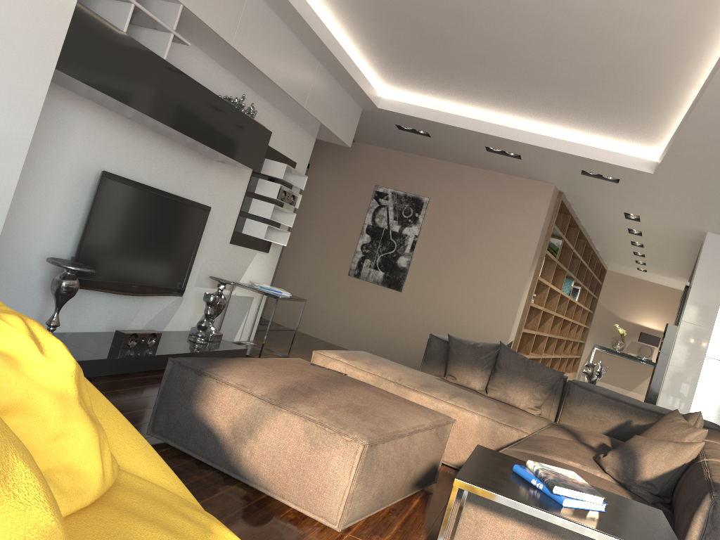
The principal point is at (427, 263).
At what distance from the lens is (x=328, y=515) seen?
2362mm

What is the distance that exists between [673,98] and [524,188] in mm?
2918

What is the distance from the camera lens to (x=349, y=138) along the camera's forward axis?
19.7 ft

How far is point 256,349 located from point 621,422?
3.28 metres

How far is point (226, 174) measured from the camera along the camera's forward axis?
487cm

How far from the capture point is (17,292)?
334 cm

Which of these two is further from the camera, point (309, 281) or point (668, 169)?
point (309, 281)

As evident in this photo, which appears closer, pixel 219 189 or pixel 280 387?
pixel 280 387

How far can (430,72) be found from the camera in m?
5.03

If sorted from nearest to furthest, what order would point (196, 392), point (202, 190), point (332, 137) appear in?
point (196, 392) → point (202, 190) → point (332, 137)

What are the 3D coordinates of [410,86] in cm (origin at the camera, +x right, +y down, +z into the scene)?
(-15, -160, 558)

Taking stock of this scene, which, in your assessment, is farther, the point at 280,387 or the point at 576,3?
the point at 576,3

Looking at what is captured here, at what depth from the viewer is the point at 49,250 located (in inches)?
136

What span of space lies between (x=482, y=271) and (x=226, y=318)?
288cm

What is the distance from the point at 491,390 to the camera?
13.5 ft

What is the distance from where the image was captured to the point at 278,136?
5482mm

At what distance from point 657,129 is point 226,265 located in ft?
12.0

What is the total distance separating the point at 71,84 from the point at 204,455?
6.36 ft

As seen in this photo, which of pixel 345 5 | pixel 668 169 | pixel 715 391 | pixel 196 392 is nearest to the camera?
pixel 196 392

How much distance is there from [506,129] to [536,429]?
2.91 m

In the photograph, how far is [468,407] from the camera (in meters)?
3.72

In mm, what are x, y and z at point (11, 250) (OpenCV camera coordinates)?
(-2175, -69, 3231)

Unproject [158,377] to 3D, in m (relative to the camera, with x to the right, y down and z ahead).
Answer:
(-1.65, 0.70, 3.78)
